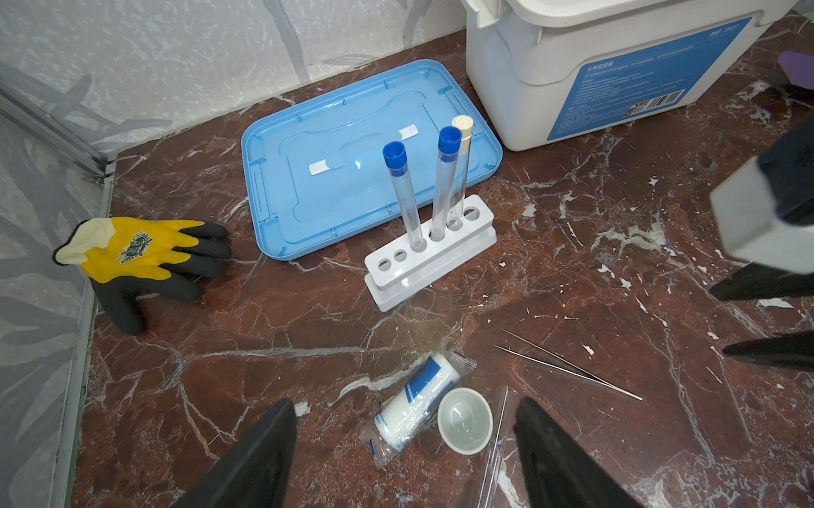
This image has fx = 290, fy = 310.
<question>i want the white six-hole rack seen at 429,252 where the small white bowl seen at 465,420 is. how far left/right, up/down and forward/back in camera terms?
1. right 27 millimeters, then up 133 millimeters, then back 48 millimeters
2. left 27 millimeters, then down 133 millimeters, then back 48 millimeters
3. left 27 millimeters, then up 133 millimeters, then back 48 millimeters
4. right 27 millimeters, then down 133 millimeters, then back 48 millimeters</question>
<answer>4.</answer>
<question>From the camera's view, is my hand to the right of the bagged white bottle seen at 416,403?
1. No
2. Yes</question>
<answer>1.</answer>
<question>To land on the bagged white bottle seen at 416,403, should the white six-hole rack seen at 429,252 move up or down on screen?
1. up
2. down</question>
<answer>2.</answer>
